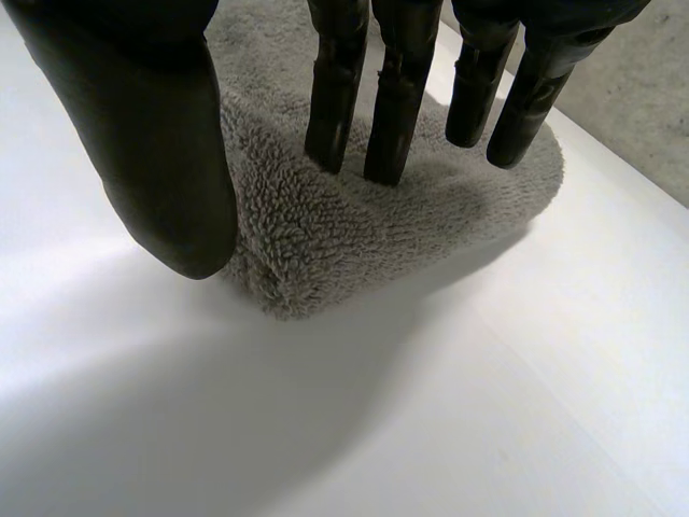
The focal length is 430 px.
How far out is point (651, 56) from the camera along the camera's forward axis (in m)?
0.549

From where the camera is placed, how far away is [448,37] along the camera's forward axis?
64.1cm

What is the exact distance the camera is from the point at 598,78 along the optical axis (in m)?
0.594

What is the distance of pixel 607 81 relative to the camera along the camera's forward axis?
588mm

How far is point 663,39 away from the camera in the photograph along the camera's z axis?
537mm

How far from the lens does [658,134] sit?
22.16 inches

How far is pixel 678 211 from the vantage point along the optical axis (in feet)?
1.693

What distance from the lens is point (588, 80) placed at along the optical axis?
1.976 ft
